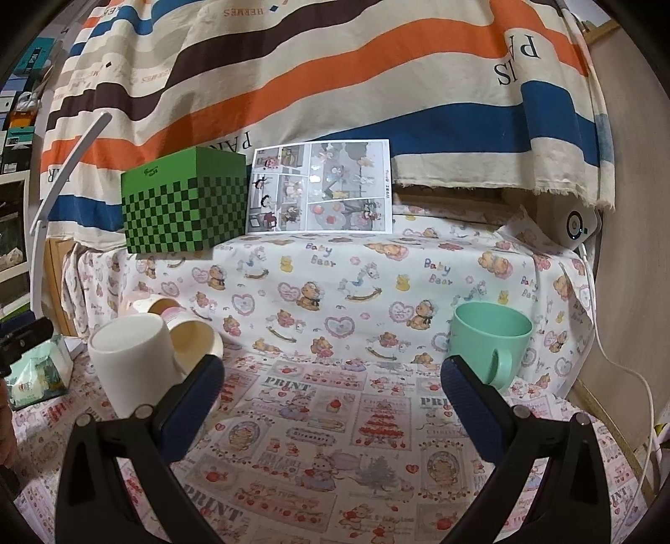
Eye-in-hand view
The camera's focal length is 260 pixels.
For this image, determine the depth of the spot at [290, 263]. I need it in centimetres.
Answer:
29 centimetres
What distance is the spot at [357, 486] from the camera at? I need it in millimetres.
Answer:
147 millimetres
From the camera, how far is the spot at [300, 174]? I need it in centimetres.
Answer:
37 centimetres
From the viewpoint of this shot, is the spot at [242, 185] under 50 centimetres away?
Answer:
Yes
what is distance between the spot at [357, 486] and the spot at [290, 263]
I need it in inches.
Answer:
9 inches
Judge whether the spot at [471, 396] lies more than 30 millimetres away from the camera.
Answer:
Yes
